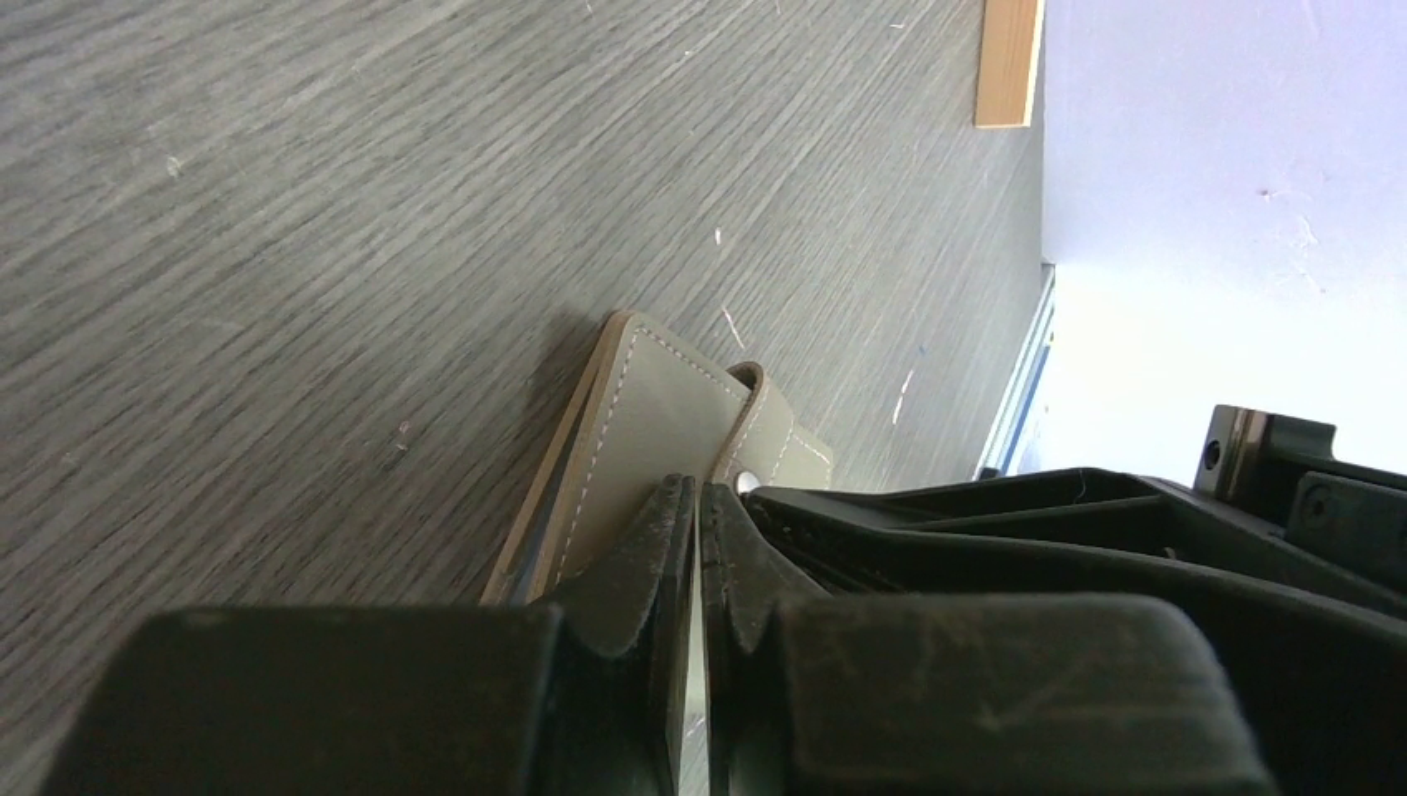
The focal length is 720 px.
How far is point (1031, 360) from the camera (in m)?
0.560
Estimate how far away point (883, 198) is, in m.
0.261
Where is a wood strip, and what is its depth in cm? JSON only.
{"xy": [1012, 116], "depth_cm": 33.1}
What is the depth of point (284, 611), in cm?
3.4
